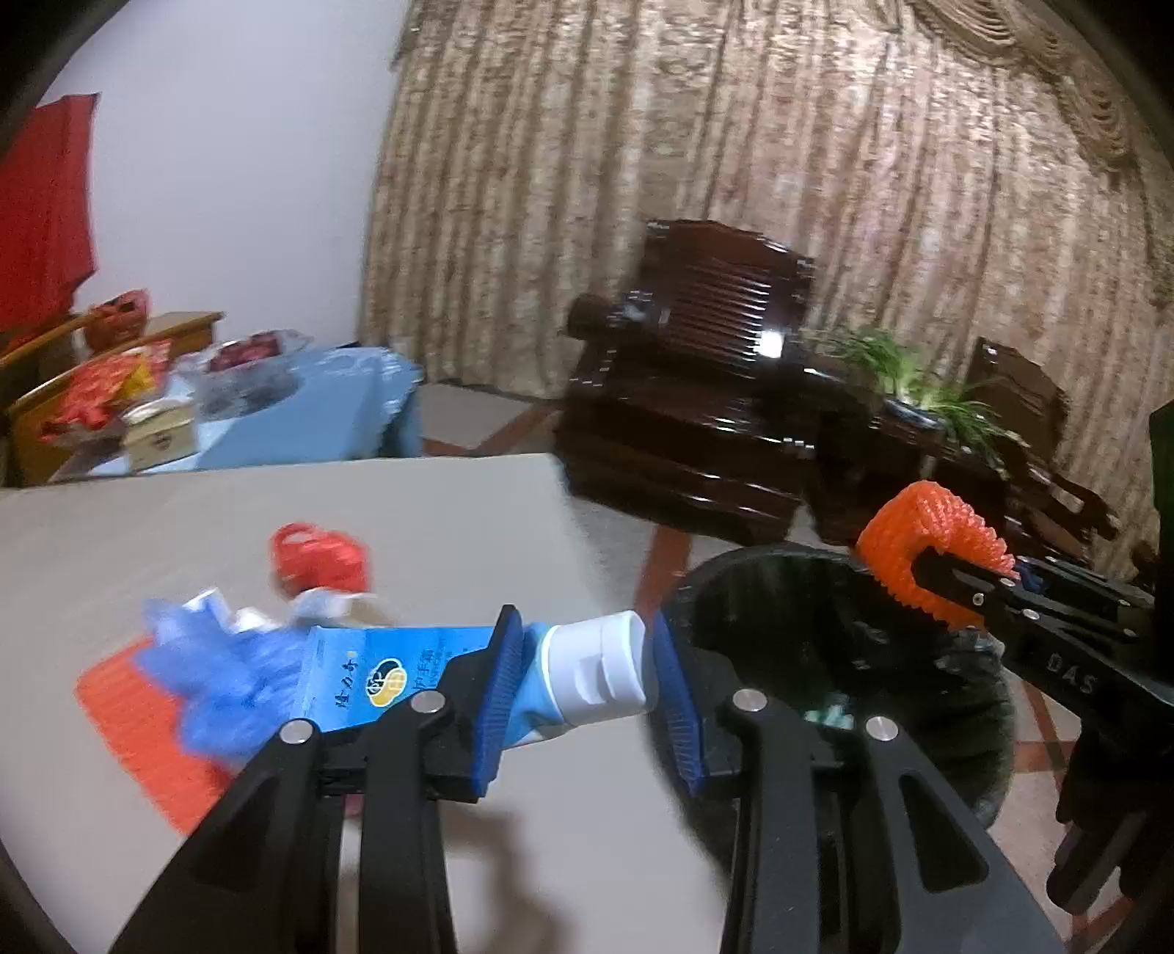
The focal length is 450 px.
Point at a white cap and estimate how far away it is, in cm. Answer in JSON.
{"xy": [596, 664], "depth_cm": 10.3}
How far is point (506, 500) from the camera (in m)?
0.476
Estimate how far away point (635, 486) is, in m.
1.365
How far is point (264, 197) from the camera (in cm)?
123.1
